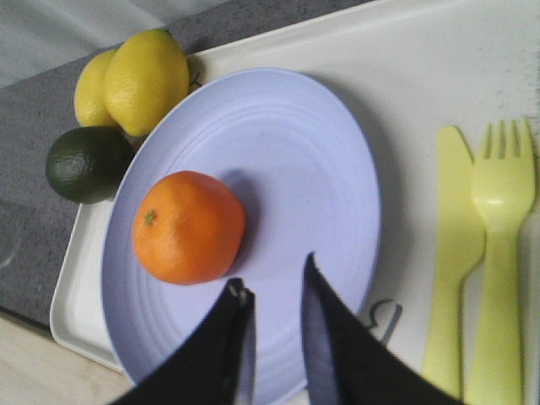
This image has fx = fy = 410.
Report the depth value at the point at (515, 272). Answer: 180 millimetres
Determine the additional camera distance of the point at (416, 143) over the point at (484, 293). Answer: 41 millimetres
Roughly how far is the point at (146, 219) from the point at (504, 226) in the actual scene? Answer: 184 millimetres
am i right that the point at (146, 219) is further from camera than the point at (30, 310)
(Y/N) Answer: N
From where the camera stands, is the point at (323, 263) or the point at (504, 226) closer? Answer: the point at (504, 226)
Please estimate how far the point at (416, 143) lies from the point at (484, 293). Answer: 84 millimetres
